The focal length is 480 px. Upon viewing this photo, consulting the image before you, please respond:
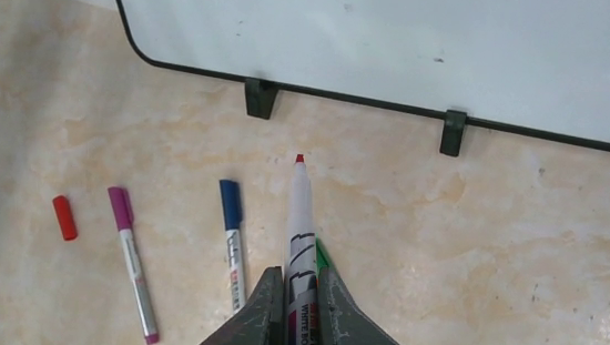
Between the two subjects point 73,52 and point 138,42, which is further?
point 73,52

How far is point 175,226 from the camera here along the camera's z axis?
406mm

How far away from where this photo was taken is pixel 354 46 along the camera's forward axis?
0.323 metres

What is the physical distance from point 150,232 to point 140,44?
159 millimetres

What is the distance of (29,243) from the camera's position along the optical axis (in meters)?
0.460

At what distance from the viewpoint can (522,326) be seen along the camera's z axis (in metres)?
0.298

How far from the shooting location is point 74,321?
16.67 inches

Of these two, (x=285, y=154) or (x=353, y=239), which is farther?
(x=285, y=154)

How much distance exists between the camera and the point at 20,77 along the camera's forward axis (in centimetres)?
50.9

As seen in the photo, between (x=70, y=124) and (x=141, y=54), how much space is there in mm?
114

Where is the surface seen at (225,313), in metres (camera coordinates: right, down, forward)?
(-0.063, 0.112, 0.373)

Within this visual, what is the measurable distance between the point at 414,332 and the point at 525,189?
0.401ft

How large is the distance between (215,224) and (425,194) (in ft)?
0.556

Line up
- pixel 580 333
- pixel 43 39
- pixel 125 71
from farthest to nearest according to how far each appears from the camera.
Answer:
pixel 43 39, pixel 125 71, pixel 580 333

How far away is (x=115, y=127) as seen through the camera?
45.0 cm

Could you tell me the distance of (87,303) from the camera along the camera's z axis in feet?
1.388

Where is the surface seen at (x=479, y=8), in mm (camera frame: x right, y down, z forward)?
(99, -92, 274)

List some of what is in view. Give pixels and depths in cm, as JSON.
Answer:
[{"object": "red marker", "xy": [301, 230], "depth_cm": 13.5}]
